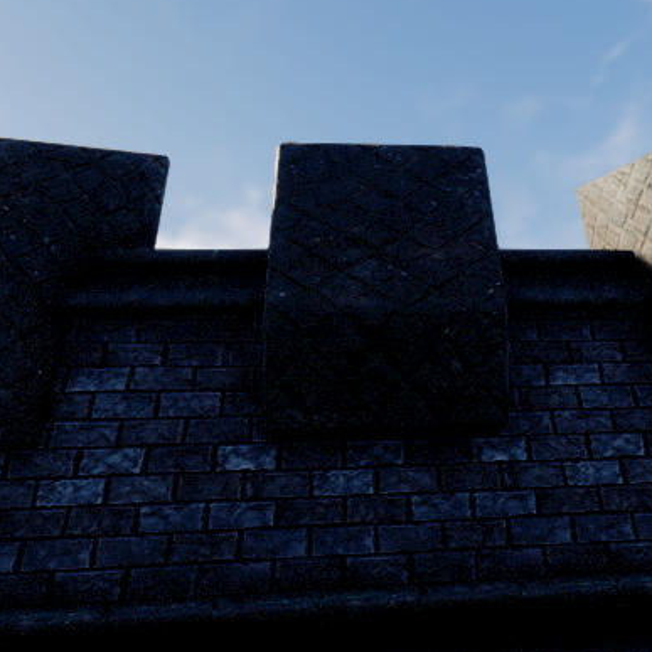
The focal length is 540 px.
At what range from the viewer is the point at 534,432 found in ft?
10.7

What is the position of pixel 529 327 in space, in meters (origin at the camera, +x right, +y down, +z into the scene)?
(1.37, 0.01, 3.48)

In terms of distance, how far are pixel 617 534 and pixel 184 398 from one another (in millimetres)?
2651

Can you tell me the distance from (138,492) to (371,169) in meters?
2.30

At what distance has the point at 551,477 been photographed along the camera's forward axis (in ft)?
10.3

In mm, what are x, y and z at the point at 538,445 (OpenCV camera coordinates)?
(1301, 723, 3219)

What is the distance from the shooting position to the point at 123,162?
13.6 feet

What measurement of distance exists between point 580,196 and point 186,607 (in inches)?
166

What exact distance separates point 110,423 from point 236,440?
73 centimetres

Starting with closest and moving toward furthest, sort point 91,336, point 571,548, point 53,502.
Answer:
point 571,548 → point 53,502 → point 91,336

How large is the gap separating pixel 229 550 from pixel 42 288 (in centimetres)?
193

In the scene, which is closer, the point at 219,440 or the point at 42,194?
the point at 219,440

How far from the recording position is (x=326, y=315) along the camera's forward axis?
3.04 metres

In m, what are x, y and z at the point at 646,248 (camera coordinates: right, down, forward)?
(2.26, -0.54, 3.49)

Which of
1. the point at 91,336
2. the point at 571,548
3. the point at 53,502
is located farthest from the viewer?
the point at 91,336

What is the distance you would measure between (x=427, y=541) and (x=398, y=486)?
33cm

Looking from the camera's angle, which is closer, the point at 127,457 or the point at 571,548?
the point at 571,548

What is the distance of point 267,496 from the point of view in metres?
3.22

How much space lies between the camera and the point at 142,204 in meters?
4.17

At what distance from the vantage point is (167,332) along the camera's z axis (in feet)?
11.8

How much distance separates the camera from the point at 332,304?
3036 mm

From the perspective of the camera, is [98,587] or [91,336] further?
[91,336]

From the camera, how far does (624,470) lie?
314cm
